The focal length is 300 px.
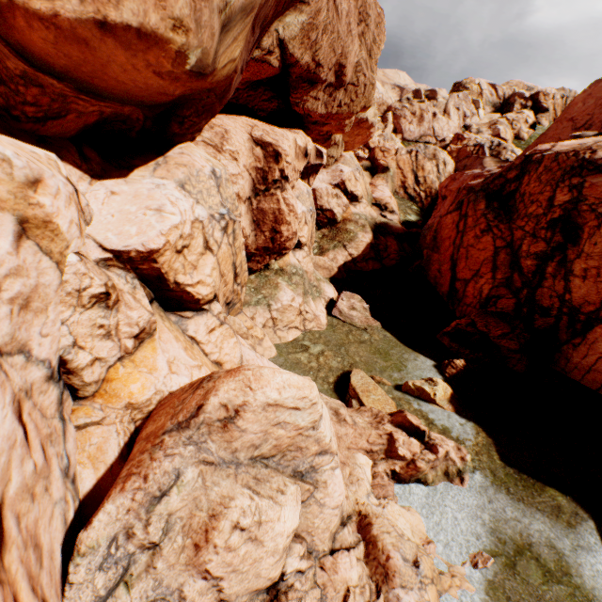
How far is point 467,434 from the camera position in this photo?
44.1ft

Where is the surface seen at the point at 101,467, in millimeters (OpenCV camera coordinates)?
(-4599, 3820, 6926)

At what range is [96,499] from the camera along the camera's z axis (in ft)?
21.8

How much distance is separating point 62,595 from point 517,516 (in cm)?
1292

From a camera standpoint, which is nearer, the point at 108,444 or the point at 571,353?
the point at 108,444

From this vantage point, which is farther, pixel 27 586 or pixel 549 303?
pixel 549 303

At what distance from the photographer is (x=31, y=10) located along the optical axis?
5207 mm

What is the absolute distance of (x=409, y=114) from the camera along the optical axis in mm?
53000

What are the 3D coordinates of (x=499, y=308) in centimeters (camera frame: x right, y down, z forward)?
(1252, 44, 1894)

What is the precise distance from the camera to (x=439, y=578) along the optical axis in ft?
28.6

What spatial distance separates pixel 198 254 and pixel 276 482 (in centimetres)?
713

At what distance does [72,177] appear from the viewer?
8.22 metres

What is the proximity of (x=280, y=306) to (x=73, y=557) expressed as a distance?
13614 millimetres

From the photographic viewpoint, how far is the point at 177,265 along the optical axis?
9.23 metres

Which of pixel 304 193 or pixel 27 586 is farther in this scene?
pixel 304 193

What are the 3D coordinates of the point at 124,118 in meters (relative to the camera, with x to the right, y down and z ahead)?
(-5.64, -5.82, 9.62)

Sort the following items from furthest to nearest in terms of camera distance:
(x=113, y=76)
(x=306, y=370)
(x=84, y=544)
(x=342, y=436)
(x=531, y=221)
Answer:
1. (x=531, y=221)
2. (x=306, y=370)
3. (x=342, y=436)
4. (x=113, y=76)
5. (x=84, y=544)

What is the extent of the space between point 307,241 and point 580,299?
639 inches

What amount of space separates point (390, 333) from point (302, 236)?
346 inches

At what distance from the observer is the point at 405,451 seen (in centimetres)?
1100

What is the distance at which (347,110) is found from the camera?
22.7m

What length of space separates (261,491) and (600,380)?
1849 cm

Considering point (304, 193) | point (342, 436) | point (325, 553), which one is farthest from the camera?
point (304, 193)
